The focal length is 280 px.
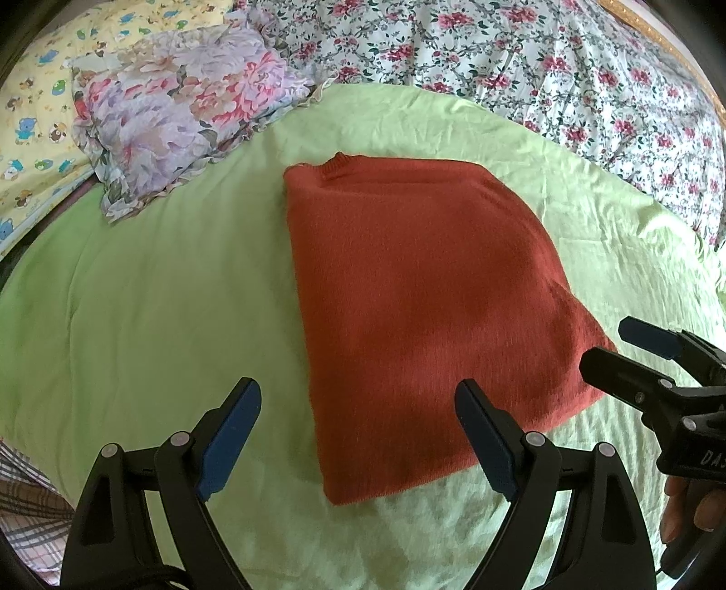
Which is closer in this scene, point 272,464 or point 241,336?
point 272,464

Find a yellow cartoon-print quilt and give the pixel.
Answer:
(41,114)

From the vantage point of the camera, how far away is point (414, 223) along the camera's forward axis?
0.672ft

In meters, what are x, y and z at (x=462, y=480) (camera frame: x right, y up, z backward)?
(0.067, -0.113, -0.145)

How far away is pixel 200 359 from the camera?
179 millimetres

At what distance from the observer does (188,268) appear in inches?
8.73

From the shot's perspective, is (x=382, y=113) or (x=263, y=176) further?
(x=382, y=113)

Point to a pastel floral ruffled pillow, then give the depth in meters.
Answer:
(182, 123), 0.260 meters

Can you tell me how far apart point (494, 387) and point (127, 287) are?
1.053 feet

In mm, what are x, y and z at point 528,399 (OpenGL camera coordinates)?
(105, -59, -142)

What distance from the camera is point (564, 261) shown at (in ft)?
0.83

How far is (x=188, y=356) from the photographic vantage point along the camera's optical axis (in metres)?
0.18

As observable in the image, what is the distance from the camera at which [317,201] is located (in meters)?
0.21

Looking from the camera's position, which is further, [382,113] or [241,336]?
[382,113]

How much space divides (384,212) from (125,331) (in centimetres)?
24.6

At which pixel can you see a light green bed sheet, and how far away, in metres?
[150,291], 0.207 metres

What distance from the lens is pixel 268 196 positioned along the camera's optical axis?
0.903 ft

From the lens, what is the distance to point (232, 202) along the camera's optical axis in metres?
0.27

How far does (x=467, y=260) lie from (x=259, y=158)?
29.4 cm

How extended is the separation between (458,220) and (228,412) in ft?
0.68
